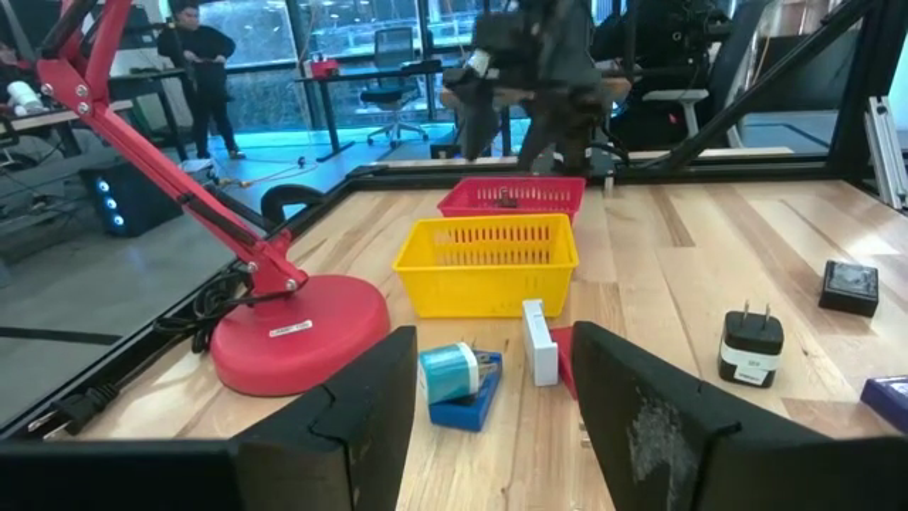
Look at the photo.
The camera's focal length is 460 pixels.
Operator: Is the yellow tray located at x=508, y=268 to your left, gripper-wise?
A) No
B) Yes
Robot: A
Operator: The distance from the gripper fingertips to the blue block located at x=461, y=412 is what?
A) 19.7 centimeters
B) 4.2 centimeters
C) 42.3 centimeters
D) 9.1 centimeters
Robot: A
Operator: Tell the distance of the fingers tips to the black plug-like cube located at x=849, y=295.
A) 17.8 centimeters
B) 183.5 centimeters
C) 38.7 centimeters
D) 84.3 centimeters
Robot: C
Operator: Would the yellow tray located at x=508, y=268 remain out ahead of the end effector after it moves 40 centimeters forward?
A) Yes
B) No
Robot: B
